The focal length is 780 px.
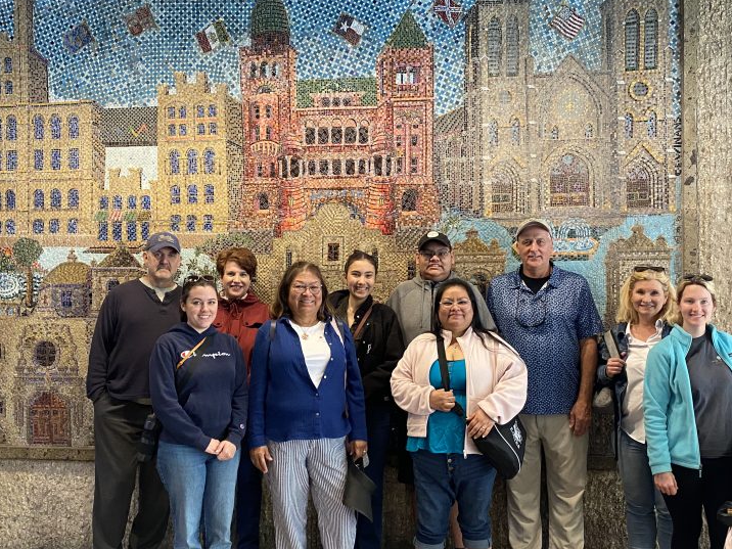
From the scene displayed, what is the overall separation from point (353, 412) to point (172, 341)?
0.92m

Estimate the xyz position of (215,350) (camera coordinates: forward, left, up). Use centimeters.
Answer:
(363, 70, -35)

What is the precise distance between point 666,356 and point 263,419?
74.7 inches

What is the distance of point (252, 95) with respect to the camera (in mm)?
4683

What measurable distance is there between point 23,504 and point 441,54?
145 inches

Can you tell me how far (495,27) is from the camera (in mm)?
4519

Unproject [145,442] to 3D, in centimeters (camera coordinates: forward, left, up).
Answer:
(380, 108, -82)

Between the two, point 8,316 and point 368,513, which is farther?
point 8,316

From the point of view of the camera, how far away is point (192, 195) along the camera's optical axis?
4.68 metres

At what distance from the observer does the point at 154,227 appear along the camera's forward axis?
4.69m

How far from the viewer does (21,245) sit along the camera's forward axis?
476 cm

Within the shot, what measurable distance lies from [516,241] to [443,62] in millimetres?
1172

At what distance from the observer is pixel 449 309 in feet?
11.9

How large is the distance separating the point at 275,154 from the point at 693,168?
239 centimetres

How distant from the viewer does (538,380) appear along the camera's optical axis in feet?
13.1

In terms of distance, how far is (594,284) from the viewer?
4399mm

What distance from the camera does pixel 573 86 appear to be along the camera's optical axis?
4466 mm

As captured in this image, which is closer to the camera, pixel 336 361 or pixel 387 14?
pixel 336 361

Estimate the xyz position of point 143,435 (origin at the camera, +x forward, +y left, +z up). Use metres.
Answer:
(3.82, 1.10, -0.79)

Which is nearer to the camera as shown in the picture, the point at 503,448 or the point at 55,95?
the point at 503,448

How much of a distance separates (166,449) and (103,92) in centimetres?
235
